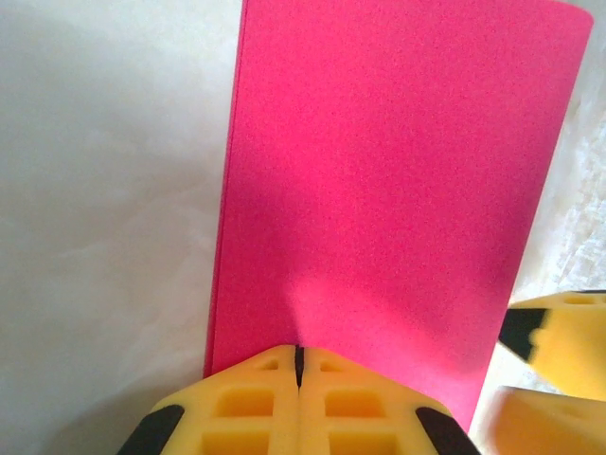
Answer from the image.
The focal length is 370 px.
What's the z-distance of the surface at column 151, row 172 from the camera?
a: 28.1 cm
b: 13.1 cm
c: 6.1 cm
c: 6.1 cm
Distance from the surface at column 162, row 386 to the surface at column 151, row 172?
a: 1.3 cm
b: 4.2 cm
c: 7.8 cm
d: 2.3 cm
b: 4.2 cm
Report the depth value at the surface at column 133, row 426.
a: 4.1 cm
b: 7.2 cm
b: 7.2 cm
